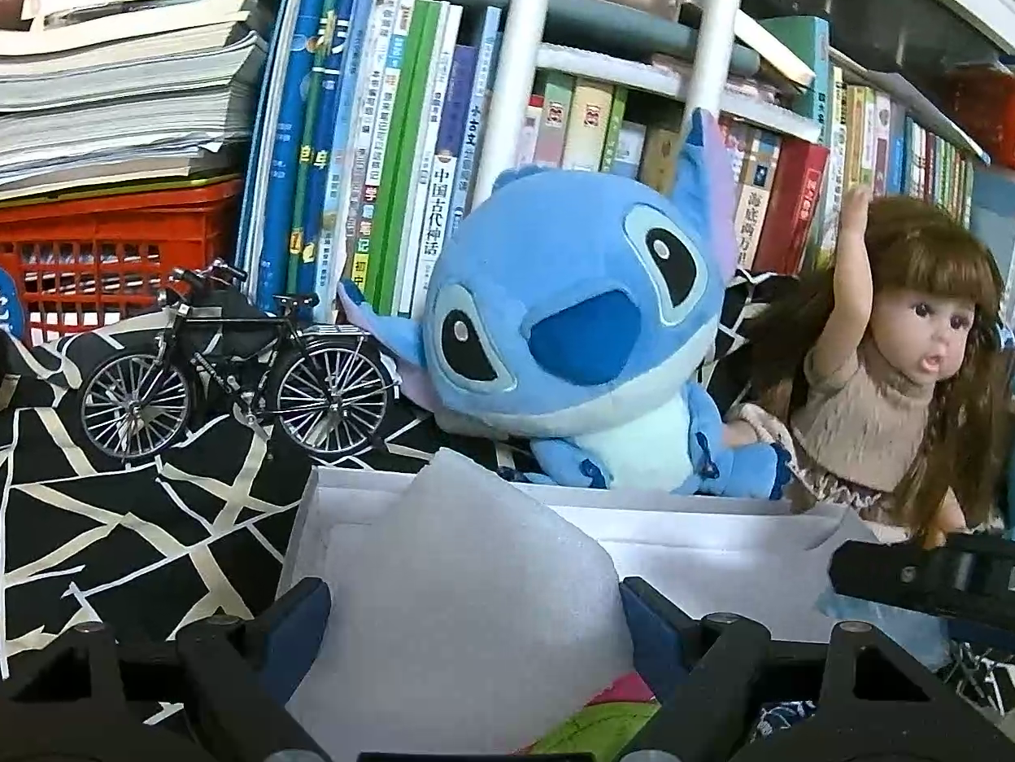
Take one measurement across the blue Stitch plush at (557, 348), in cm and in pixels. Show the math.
Actual size ≈ 15.5 cm
Opposite edges: (523, 168), (584, 486)
Size in the image = √((584 − 523)² + (486 − 168)²) = 324 px
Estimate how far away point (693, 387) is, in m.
0.306
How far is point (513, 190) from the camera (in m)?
0.256
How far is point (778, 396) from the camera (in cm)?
36.2
